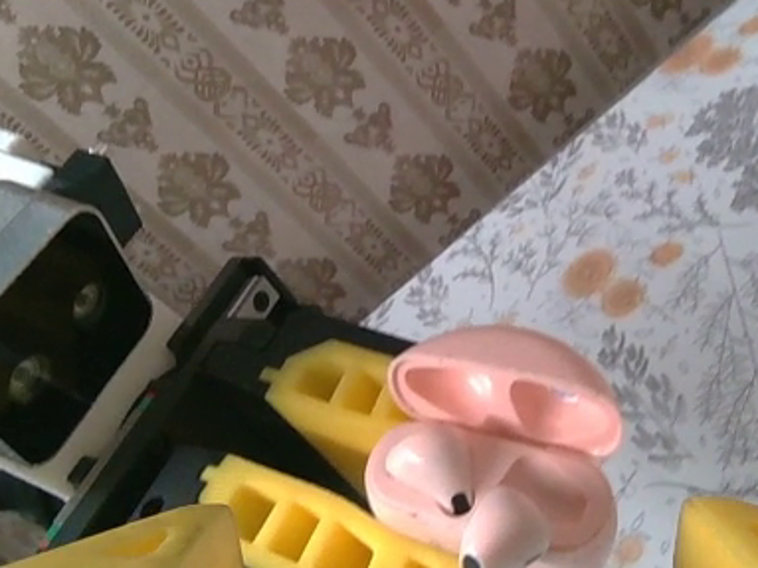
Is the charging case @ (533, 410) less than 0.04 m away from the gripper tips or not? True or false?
false

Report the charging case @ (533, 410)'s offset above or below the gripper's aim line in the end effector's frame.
0.020 m down

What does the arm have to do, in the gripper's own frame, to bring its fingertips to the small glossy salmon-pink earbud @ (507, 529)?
0.009 m right, 0.030 m down, 0.030 m forward

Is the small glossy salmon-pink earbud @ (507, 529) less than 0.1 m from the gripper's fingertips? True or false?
true

